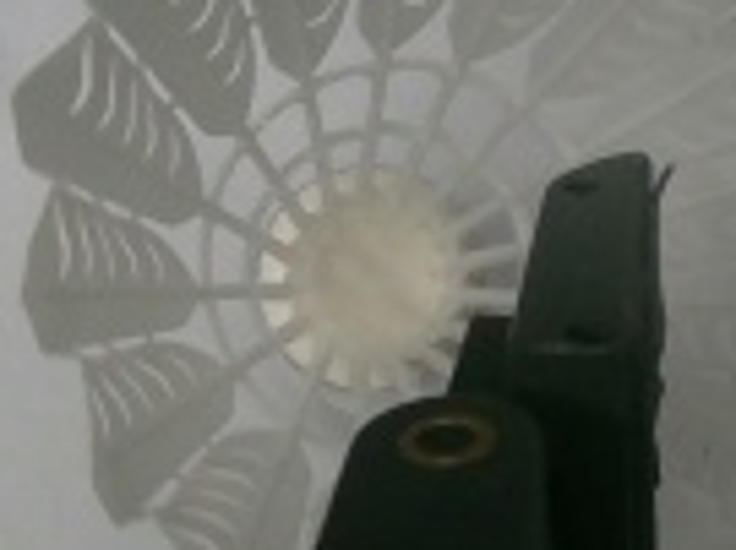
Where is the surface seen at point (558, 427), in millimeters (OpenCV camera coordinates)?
(13, 10, 77)

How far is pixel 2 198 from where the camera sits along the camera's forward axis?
7.36 inches

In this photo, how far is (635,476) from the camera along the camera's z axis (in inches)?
3.04

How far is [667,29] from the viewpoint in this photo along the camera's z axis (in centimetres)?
12.6

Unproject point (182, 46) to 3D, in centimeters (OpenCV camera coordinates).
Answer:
(-1.9, -2.4, 13.2)

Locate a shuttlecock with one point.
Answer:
(411, 204)

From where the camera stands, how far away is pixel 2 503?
0.176 m

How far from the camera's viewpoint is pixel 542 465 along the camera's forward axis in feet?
0.233

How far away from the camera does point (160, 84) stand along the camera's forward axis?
0.133 meters

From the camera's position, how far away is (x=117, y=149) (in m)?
0.133

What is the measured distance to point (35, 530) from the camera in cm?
17.4
